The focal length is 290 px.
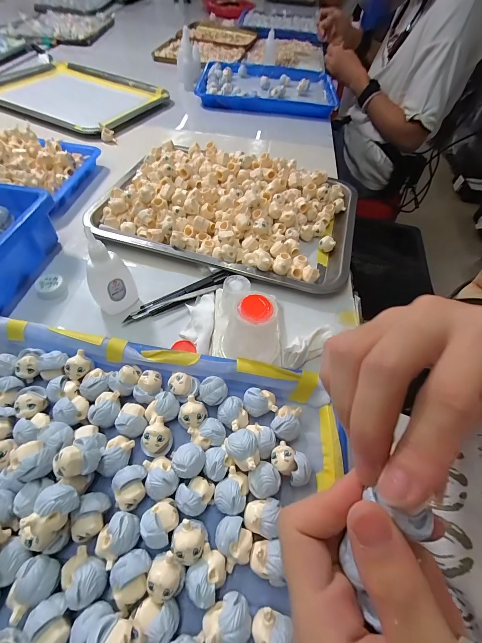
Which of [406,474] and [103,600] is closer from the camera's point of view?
[406,474]

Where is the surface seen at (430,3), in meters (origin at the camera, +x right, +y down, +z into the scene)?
(0.424, -0.712, 0.647)

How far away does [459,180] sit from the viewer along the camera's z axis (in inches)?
76.26

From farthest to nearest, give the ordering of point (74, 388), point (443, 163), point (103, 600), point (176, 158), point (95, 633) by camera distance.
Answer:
point (443, 163) → point (176, 158) → point (74, 388) → point (103, 600) → point (95, 633)

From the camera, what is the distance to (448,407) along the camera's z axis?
102 mm

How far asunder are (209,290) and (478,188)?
2386 millimetres

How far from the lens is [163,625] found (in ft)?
0.539

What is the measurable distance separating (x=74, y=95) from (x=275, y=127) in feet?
1.524

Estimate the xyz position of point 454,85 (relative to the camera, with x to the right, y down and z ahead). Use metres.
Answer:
(0.515, -0.571, 0.698)

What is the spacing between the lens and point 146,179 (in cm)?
41.6

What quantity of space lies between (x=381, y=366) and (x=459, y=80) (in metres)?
0.967

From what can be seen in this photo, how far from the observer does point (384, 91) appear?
2.518ft

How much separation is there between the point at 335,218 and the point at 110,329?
356 millimetres

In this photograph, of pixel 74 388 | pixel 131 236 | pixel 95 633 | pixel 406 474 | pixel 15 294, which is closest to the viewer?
pixel 406 474

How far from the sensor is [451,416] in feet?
0.328

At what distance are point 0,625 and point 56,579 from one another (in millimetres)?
42

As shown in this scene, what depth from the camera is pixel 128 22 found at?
1.042 m

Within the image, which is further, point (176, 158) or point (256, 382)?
point (176, 158)

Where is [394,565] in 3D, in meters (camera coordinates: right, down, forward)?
(0.051, 0.081, 0.095)

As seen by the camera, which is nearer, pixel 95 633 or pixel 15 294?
pixel 95 633

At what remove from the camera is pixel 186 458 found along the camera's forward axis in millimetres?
210

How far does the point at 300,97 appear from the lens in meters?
0.709

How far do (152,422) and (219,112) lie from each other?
70.4cm
